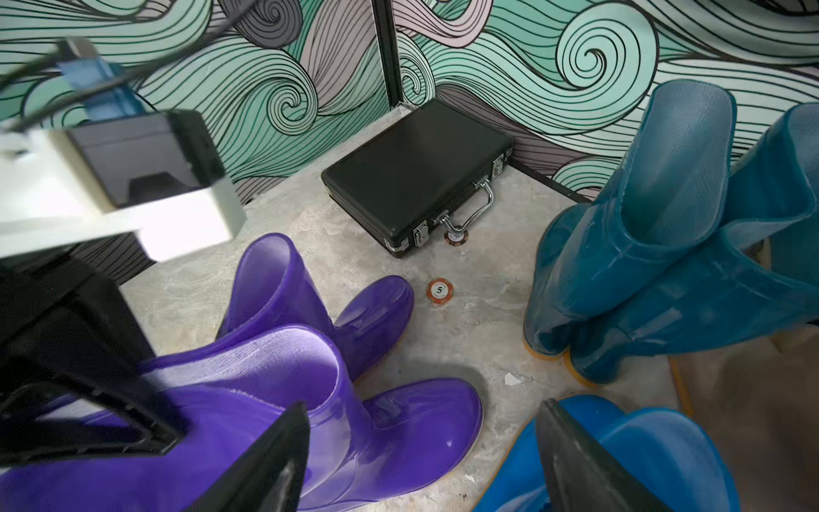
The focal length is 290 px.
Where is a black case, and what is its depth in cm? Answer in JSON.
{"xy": [412, 178], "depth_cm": 48.2}
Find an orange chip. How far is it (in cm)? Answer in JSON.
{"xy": [439, 291], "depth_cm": 43.4}
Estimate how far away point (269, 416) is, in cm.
14.1
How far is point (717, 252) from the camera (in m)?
0.155
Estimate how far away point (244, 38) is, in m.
0.491
